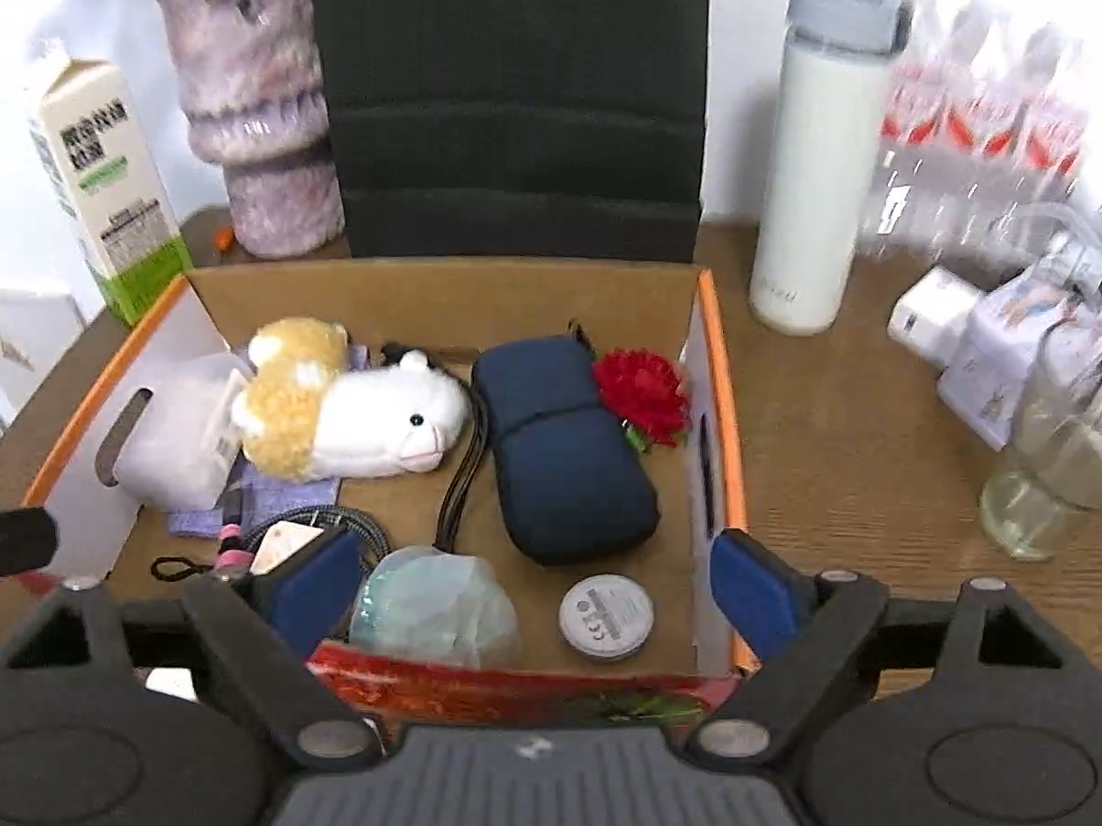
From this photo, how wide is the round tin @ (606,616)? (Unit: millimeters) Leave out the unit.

42

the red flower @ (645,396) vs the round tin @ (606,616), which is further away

red flower

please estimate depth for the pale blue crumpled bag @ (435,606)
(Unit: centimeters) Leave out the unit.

23.9

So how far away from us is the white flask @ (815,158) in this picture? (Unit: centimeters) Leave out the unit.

34.8

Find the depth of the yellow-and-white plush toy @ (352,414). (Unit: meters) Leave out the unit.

0.327

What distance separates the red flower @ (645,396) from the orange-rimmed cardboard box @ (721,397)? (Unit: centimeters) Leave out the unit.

5.8

